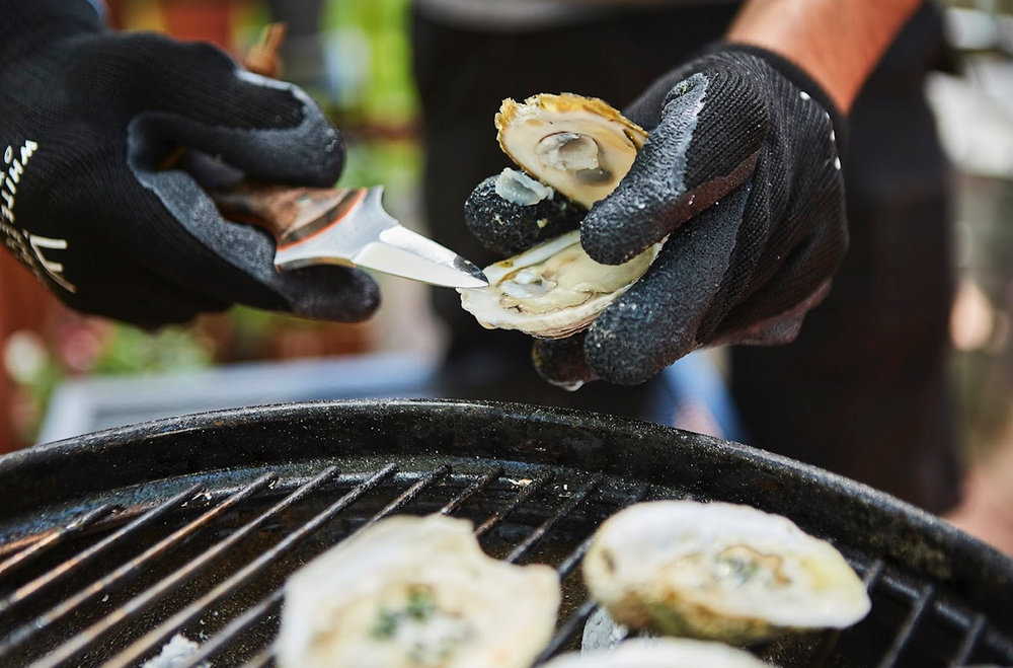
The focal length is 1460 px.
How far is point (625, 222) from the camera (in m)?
0.399
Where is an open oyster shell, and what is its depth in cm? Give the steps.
Location: (719, 574)
Edges: (586, 558), (867, 594)
Apparent span = sqrt((867 - 586)**2 + (594 - 558)**2) = 283 px
True span ~ 7.1 cm
Depth = focal length * true span / apparent span = 1460 * 7.1 / 283 = 36.6 cm
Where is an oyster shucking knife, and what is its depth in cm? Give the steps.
Location: (344, 233)
Edges: (211, 193), (488, 282)
Apparent span = sqrt((488 - 211)**2 + (282 - 193)**2) = 291 px
True span ~ 9.4 cm
Depth = focal length * true span / apparent span = 1460 * 9.4 / 291 = 47.2 cm
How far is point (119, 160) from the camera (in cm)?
50.1
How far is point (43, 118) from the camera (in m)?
0.509
